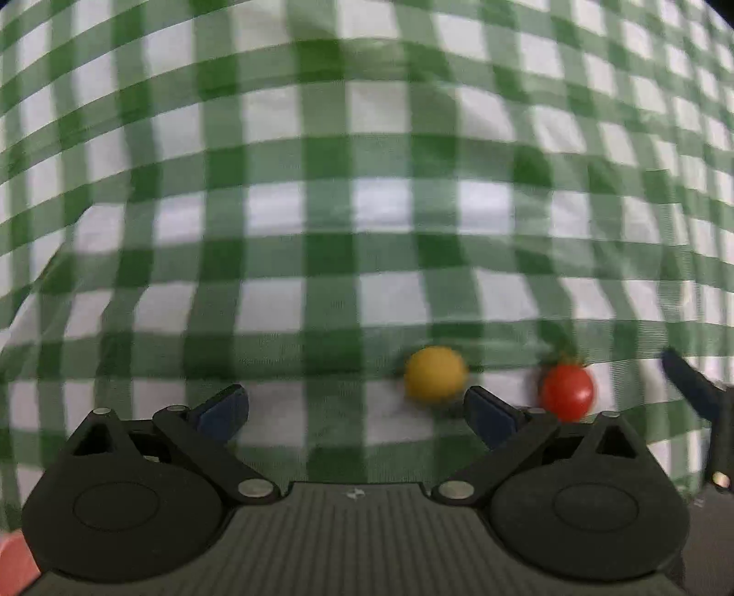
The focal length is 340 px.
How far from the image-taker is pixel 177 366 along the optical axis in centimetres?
15.9

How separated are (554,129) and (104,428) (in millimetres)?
272

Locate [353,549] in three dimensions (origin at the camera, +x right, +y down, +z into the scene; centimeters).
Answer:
(-0.1, 3.9, 4.4)

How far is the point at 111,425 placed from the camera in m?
0.072

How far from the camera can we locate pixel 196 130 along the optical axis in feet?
0.578

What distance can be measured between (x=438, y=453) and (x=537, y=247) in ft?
0.445

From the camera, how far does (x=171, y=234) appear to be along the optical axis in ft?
0.612

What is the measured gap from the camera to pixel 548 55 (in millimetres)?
162

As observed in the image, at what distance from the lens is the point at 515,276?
181 mm

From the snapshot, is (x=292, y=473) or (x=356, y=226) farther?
(x=356, y=226)

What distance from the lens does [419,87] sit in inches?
6.37

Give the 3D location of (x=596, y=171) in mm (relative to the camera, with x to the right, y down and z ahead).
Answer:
(164, -92, 179)

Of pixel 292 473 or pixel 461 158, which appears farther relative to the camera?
pixel 461 158

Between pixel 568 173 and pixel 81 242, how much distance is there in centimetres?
32.6

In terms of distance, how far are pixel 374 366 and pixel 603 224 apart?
18.3 centimetres

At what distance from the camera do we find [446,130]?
0.174 m

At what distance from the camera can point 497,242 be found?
0.622 ft

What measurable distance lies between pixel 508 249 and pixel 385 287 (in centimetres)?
8.1

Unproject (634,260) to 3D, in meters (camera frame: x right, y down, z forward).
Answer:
(0.197, -0.032, 0.182)

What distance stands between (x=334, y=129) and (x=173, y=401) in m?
0.175
